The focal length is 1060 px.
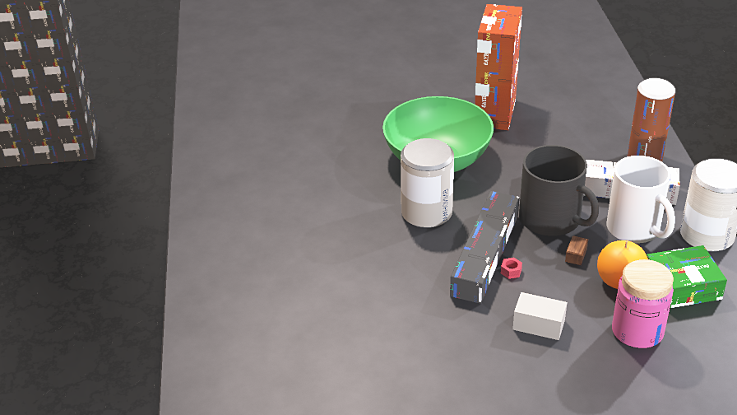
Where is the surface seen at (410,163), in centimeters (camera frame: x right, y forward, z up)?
(5.8, 144.9, 6.0)

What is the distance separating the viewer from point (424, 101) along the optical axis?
166.6 centimetres

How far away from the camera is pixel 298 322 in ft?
4.50

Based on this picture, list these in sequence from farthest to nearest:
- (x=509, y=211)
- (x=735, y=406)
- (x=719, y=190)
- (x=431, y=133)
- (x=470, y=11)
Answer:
(x=470, y=11), (x=431, y=133), (x=509, y=211), (x=719, y=190), (x=735, y=406)

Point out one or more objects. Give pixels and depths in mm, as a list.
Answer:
- mug (554, 198): 1447 mm
- jar (642, 303): 1268 mm
- bowl (441, 124): 1675 mm
- block (540, 315): 1324 mm

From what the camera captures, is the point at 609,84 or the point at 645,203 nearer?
the point at 645,203

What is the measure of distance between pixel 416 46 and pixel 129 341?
1.06 m

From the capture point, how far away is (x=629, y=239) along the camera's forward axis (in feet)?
4.83

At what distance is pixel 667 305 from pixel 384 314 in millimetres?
356

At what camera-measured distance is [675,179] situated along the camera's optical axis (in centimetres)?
152.2

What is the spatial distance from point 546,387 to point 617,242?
0.23 meters

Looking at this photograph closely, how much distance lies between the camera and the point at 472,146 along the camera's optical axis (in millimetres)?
1638

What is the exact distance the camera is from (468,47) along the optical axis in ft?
6.22

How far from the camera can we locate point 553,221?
1.47 meters

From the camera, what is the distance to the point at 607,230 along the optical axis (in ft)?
4.91

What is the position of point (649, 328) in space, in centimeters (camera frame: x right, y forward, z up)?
(34.3, 129.1, -14.7)

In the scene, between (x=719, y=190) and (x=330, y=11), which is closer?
(x=719, y=190)

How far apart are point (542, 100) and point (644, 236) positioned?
374 millimetres
